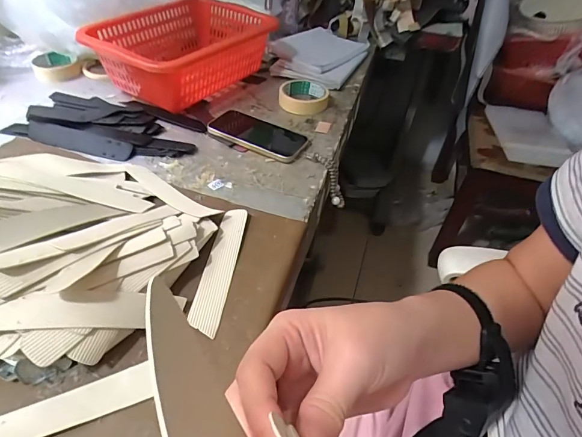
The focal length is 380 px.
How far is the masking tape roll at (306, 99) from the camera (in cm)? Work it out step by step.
Edges: (278, 96), (329, 96)
True size: about 9.6 cm
Size in pixels = 329 - 278 = 51 px
Distance = focal length * true size / size in pixels = 380 * 9.6 / 51 = 71.5 cm
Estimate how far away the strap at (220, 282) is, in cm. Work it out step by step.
Edges: (237, 209), (200, 331)
True size: about 14.6 cm
Size in pixels = sqrt((237 - 200)^2 + (331 - 209)^2) = 127 px
Distance = focal length * true size / size in pixels = 380 * 14.6 / 127 = 43.7 cm
